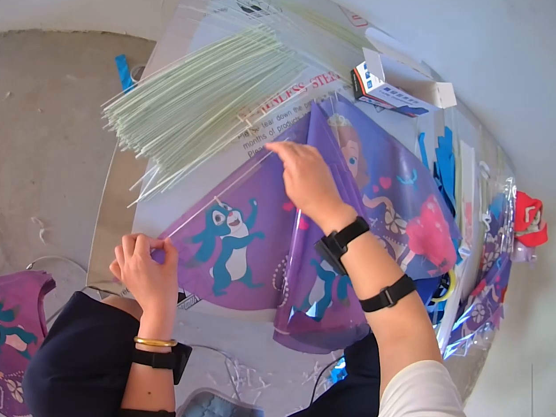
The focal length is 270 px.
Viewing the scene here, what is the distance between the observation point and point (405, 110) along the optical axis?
59.7cm

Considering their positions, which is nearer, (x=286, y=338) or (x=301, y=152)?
(x=301, y=152)

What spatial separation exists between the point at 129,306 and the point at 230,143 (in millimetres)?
337

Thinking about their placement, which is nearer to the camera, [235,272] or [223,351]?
[235,272]

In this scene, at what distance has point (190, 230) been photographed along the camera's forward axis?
42.6 centimetres

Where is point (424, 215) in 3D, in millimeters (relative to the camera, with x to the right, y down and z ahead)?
(340, 12, 561)

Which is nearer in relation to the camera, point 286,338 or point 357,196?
point 286,338

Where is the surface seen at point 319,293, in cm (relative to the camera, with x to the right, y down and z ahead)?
(8.2, 16.2, 50.4)

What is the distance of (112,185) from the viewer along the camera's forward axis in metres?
0.382

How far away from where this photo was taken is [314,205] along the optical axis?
0.392m

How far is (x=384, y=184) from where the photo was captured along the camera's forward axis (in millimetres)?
585

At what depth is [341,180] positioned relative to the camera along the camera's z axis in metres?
0.509

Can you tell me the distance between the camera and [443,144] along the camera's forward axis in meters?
0.703

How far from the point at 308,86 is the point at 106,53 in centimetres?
82.8

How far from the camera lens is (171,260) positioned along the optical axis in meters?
0.381

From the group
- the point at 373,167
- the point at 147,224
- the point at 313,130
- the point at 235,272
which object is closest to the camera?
the point at 147,224

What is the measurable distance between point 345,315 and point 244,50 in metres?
0.568

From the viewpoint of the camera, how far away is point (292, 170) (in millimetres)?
400

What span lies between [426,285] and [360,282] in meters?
0.305

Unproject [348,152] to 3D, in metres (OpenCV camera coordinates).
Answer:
(0.145, -0.112, 0.531)

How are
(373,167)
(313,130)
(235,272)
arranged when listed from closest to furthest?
(235,272)
(313,130)
(373,167)

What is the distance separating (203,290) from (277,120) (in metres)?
0.333

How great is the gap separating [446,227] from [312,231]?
345 mm
